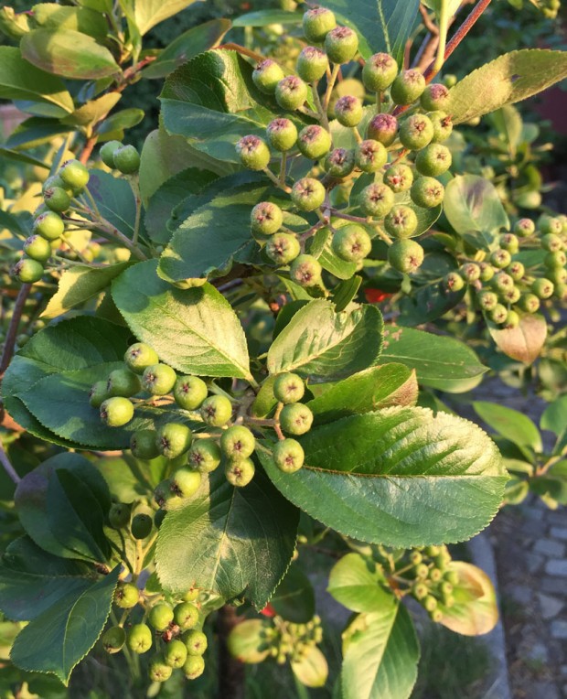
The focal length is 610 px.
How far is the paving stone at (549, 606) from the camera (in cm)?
88.7
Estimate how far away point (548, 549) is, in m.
0.988
